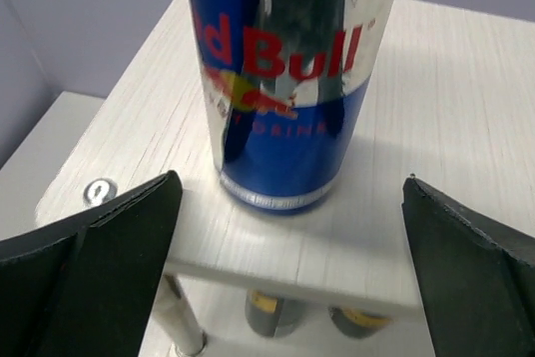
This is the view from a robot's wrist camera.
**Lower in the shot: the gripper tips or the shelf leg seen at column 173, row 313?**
the shelf leg seen at column 173, row 313

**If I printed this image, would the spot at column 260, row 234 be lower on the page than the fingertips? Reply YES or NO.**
YES

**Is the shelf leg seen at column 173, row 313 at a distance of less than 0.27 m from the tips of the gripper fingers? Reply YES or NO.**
YES

